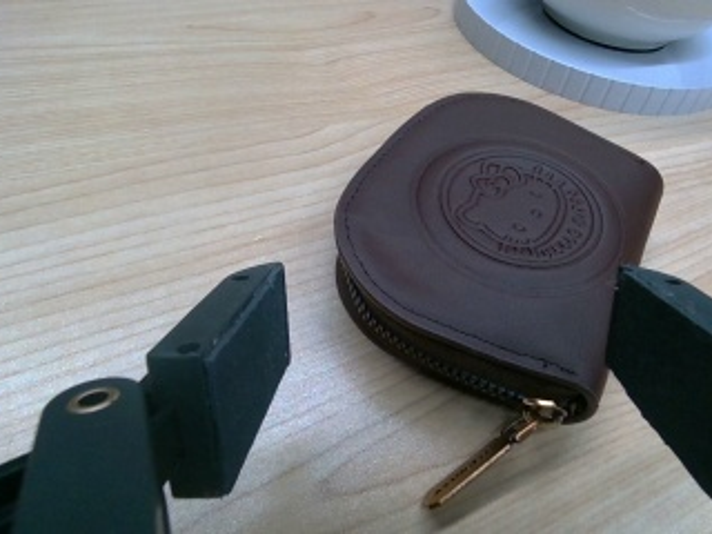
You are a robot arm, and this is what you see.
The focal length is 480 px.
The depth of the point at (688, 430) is 7.1 centimeters.
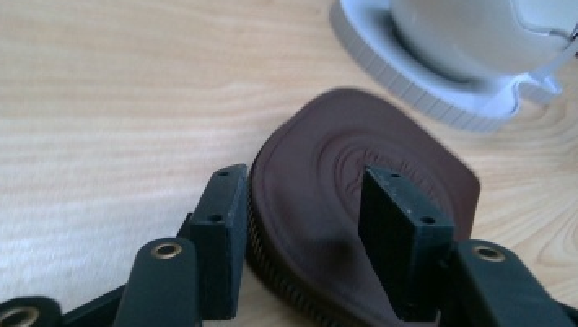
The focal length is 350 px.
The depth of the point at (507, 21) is 20.7 centimeters.
